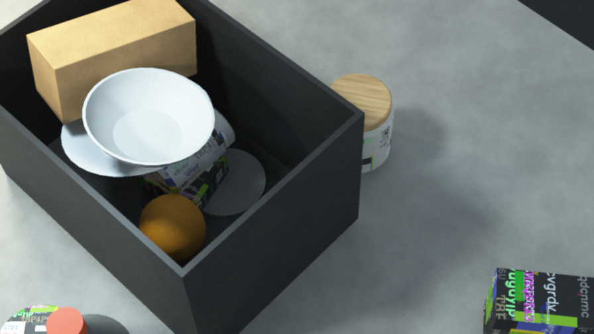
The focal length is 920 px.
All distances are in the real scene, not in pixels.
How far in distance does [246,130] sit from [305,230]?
222 millimetres

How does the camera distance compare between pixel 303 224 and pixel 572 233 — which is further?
pixel 572 233

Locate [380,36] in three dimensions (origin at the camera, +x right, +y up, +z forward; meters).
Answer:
(0.119, 0.185, 1.304)

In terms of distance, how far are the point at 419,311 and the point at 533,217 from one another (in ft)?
0.639

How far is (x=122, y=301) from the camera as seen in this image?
1.087m

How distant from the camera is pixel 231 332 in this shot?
1042 mm

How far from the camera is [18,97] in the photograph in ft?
3.653

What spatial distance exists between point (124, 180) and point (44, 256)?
138mm

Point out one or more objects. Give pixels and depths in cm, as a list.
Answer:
- box [109,50]: 100.1 cm
- bowl [148,116]: 103.6 cm

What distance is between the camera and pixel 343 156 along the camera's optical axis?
984 mm

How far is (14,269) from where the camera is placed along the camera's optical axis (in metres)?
1.114

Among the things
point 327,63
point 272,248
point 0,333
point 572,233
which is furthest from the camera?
point 327,63

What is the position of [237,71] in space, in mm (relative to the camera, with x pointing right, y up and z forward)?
(-71, 115, 1101)

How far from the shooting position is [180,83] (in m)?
1.039

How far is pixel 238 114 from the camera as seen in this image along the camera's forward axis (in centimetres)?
118.6

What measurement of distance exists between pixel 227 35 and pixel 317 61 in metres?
0.249

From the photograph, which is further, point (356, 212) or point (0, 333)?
point (356, 212)

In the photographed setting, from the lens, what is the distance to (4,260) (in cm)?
112.2
